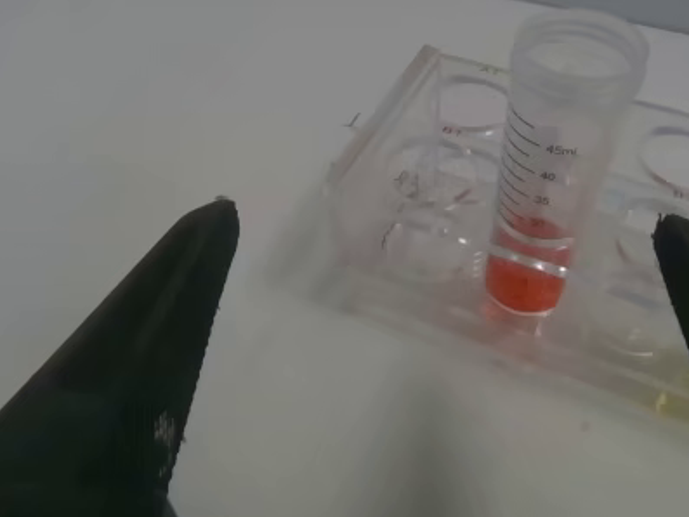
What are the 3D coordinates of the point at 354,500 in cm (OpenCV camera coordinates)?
(0.4, 8.0, 18.7)

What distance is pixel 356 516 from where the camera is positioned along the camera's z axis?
184mm

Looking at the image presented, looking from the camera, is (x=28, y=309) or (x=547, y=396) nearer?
(x=547, y=396)

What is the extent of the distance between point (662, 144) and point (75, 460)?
0.29m

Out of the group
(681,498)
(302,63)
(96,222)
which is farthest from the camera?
(302,63)

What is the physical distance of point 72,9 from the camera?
415 mm

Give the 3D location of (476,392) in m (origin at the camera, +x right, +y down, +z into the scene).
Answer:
(0.048, 0.049, 0.203)

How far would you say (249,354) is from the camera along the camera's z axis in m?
0.23

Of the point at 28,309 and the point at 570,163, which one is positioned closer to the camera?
the point at 570,163

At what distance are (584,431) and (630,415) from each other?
1.8 centimetres

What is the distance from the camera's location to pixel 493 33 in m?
0.34

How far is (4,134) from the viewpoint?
1.091ft

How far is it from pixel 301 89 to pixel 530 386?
0.21 m

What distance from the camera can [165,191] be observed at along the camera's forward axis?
28.9cm

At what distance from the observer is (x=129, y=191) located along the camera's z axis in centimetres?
29.2

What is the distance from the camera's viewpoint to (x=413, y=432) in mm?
197

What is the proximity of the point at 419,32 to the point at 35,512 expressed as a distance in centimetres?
34.4

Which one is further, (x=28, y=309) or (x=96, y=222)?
(x=96, y=222)

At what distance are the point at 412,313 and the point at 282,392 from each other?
0.06m

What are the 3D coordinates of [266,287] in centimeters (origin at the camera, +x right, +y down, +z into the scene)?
(-3.3, 1.2, 24.4)

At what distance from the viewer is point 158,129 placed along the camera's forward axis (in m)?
0.32

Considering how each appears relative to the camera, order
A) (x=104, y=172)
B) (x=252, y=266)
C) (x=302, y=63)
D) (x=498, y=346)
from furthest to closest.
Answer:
(x=302, y=63), (x=104, y=172), (x=252, y=266), (x=498, y=346)

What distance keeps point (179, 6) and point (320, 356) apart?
303mm
